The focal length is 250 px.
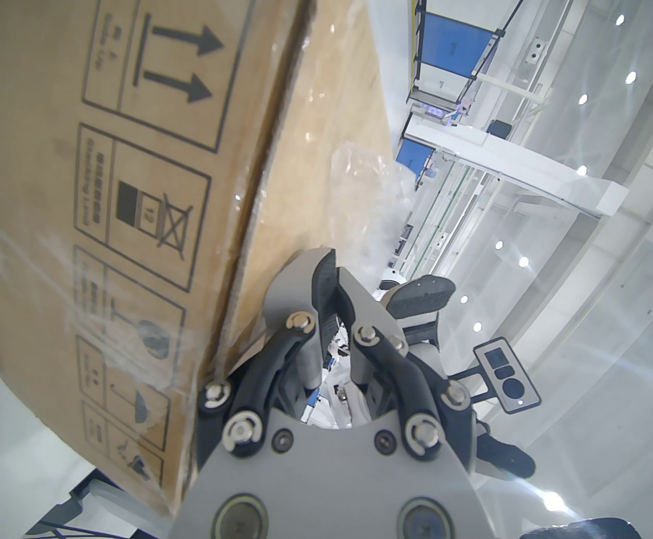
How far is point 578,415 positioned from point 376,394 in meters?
5.747

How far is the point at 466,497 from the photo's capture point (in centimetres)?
4.7

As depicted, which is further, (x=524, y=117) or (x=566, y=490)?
(x=524, y=117)

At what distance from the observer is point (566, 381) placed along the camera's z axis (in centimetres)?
393.6

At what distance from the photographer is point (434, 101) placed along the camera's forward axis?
4690mm

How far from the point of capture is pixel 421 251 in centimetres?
697.9

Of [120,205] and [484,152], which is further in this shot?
[484,152]

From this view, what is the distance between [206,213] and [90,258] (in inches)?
1.94

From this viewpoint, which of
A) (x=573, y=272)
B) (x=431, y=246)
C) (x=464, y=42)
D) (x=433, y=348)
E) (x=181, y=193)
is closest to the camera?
(x=181, y=193)

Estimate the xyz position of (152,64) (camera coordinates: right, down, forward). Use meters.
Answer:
(-0.043, -0.048, 0.053)

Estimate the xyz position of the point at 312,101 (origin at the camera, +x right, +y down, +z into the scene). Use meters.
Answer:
(-0.006, -0.046, 0.066)

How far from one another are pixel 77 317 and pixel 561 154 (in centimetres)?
635.5

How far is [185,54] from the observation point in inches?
2.01

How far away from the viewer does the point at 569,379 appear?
3889mm

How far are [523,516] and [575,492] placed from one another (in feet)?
3.814

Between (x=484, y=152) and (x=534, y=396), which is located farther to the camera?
(x=484, y=152)

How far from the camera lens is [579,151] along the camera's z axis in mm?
3891

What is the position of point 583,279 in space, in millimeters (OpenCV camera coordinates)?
(4312, 179, 3929)

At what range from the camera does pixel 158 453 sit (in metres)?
0.093

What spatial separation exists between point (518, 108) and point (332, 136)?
21.798 ft

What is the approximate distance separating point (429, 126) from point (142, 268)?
6132mm

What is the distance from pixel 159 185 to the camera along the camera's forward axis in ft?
0.201

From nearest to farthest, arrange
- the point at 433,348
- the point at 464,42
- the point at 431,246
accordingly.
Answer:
the point at 433,348 → the point at 464,42 → the point at 431,246
